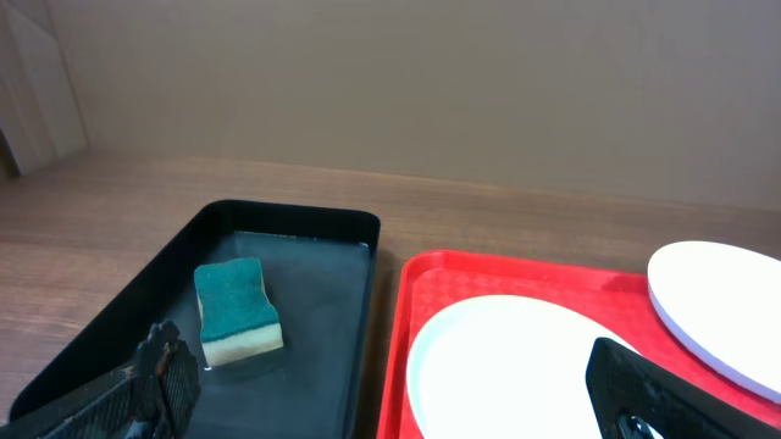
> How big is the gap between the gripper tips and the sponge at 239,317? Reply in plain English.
From the fingertips, the distance to the sponge at 239,317 comes to 22.7 cm.
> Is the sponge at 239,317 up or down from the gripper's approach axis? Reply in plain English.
In the gripper frame, pointing straight at the sponge at 239,317 requires the gripper to move down.
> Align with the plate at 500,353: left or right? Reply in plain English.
Horizontally, the plate at 500,353 is offset from the gripper to the right.
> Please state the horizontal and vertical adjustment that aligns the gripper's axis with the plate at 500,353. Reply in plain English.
To center the plate at 500,353 on the tool axis, the gripper moves 8.7 cm to the right and 16.2 cm down.
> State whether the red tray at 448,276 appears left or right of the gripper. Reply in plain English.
With respect to the fingers, the red tray at 448,276 is located on the right.
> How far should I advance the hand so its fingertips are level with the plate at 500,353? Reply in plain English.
Counting only the direction the gripper points, the plate at 500,353 is ahead of the jaw tips by 16.6 cm.
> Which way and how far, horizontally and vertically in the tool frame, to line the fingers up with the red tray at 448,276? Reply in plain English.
To line the gripper up with the red tray at 448,276 in its own frame, it should move 5.7 cm to the right and 15.4 cm down.
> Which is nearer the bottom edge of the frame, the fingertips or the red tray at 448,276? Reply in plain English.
The fingertips are nearer the bottom of the frame than the red tray at 448,276.
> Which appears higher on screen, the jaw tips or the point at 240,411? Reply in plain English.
The jaw tips are higher in the photo.
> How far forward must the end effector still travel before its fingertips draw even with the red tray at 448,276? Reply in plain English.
Ignoring sideways offset, the red tray at 448,276 is ahead of the fingertips along the approach axis by 26.3 cm.
